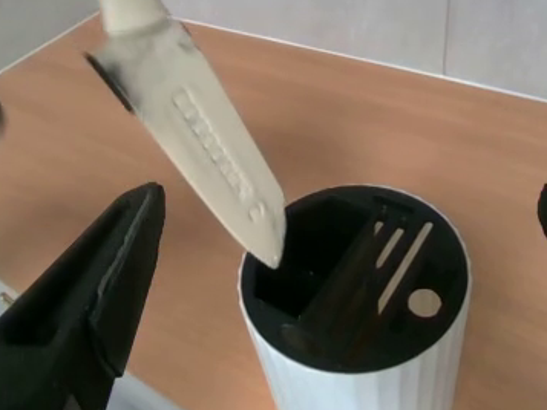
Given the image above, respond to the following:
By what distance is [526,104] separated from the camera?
0.738 metres

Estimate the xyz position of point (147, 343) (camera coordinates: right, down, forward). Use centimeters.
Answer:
(-13.4, 15.0, 55.4)

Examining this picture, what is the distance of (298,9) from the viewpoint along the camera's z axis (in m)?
0.913

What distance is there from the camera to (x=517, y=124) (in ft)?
2.326

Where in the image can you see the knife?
[198, 133]

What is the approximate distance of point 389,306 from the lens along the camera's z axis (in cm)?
29.2

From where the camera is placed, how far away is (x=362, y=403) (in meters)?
0.296

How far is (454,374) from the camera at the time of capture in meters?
0.325

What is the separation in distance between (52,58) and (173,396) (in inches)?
34.62

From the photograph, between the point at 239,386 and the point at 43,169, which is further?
the point at 43,169

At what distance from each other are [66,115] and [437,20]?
66.5 centimetres

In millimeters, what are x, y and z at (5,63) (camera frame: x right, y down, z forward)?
(-534, -284, 1052)

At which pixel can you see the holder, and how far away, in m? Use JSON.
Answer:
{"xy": [366, 370], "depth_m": 0.272}

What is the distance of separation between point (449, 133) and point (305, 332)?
20.83 inches

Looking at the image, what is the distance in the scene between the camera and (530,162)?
645 mm

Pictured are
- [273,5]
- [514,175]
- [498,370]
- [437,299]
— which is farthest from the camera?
[273,5]

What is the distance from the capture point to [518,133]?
695 mm

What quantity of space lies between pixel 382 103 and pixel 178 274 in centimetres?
42.9

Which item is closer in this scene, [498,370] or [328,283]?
[328,283]
